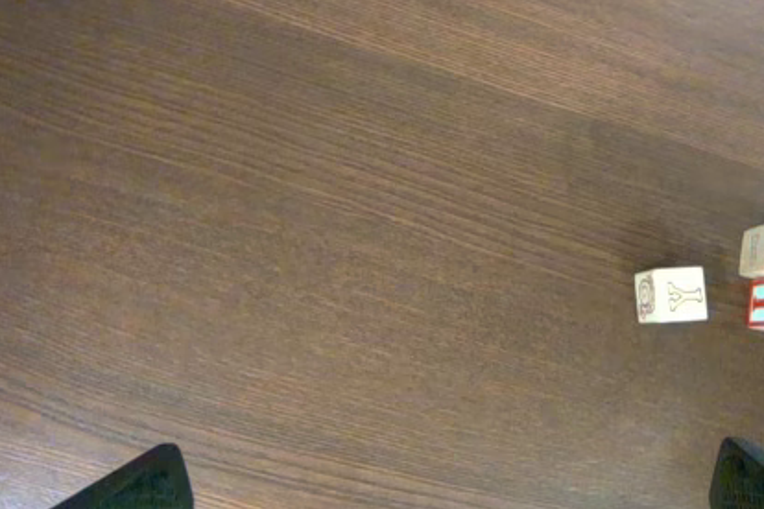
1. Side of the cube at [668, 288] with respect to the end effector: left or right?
right
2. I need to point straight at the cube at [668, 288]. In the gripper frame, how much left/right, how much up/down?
right by 0.12 meters, down by 0.09 meters
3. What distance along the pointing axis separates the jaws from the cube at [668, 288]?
0.23 meters
